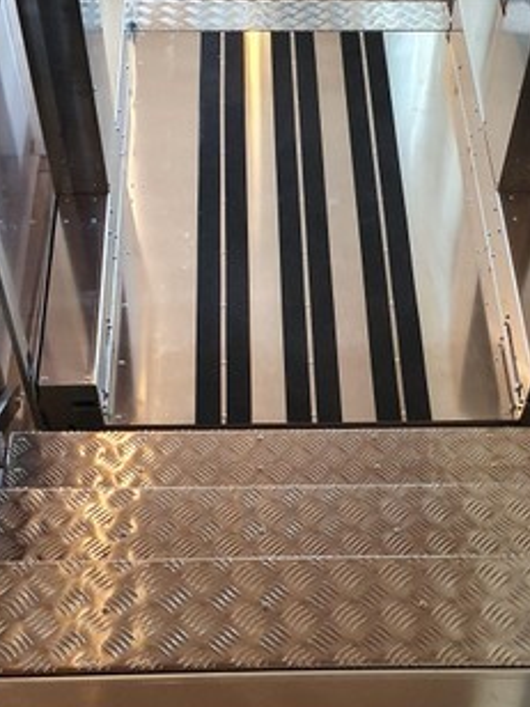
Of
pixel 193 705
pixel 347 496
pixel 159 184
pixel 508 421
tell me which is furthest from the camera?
pixel 159 184

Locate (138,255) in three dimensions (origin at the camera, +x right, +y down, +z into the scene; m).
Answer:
(-0.43, -0.33, 4.02)

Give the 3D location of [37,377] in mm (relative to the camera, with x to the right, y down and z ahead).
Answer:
(-657, 73, 3399)

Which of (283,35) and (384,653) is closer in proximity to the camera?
(384,653)

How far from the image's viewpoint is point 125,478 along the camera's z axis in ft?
10.1

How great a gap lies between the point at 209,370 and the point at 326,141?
1217mm

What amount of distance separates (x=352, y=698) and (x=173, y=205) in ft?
7.84

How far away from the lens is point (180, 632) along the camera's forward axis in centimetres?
225

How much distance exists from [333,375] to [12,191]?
1140 millimetres

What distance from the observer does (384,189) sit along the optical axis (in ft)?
14.2

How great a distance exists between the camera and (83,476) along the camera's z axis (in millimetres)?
3054

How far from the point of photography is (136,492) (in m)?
2.81

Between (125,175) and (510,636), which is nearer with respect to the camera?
(510,636)

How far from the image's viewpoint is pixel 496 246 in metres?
3.88

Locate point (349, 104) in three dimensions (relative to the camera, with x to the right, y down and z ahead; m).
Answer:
(0.34, -0.97, 4.63)

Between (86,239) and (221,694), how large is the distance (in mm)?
2019

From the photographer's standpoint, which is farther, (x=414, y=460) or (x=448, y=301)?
(x=448, y=301)

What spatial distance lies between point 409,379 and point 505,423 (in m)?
0.35

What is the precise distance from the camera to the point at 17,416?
3.30 meters

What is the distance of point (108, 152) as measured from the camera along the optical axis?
408cm

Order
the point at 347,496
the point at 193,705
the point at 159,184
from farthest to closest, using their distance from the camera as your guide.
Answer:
1. the point at 159,184
2. the point at 347,496
3. the point at 193,705

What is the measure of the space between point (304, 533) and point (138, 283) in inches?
58.4

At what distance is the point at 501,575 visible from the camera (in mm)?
2374
